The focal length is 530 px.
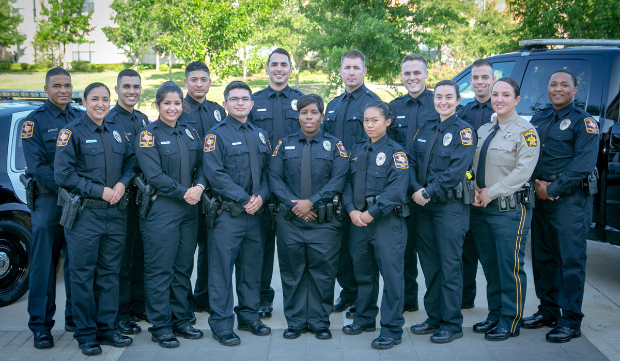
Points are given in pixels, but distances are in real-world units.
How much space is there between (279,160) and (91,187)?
1.43 meters

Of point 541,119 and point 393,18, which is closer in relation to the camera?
point 541,119

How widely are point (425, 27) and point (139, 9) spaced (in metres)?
10.2

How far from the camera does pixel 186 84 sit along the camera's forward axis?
4.90 metres

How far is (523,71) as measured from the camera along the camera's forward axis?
5.67m

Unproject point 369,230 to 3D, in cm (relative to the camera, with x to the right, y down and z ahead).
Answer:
(46, 39, 412)

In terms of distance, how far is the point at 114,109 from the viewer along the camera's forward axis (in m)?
4.57

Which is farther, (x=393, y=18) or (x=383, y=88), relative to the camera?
(x=383, y=88)

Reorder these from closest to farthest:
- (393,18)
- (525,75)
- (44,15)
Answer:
(525,75)
(393,18)
(44,15)

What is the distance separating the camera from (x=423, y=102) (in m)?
4.66

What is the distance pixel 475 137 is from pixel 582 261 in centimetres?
130

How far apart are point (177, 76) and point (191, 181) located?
26.5 metres

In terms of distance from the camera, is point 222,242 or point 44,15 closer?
point 222,242

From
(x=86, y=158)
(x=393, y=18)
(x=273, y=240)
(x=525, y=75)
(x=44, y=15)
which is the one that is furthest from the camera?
(x=44, y=15)

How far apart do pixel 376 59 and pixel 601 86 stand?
923 centimetres

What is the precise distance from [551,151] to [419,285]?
2003 millimetres

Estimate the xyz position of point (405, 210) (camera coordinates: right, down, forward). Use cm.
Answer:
(74, 23, 406)

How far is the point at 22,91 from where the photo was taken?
6109mm

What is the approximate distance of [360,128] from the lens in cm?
471

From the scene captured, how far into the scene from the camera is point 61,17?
22297mm

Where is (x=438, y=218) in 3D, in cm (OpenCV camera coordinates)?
(101, 30, 414)

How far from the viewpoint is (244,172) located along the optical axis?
4219 millimetres

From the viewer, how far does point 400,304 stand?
161 inches
